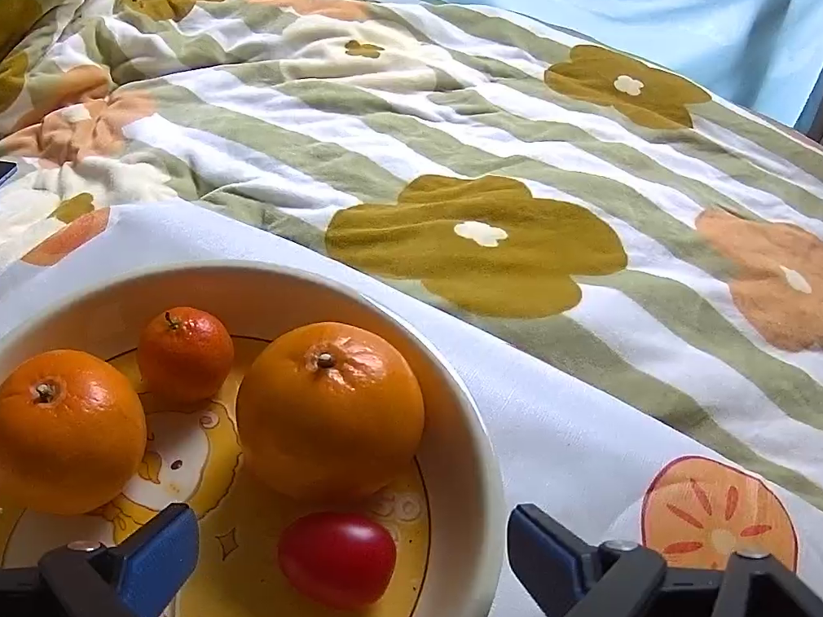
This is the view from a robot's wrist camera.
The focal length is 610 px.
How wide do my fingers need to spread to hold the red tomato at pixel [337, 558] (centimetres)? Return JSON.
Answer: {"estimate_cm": 3.5}
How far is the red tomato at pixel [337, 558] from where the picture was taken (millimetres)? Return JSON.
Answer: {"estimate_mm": 171}
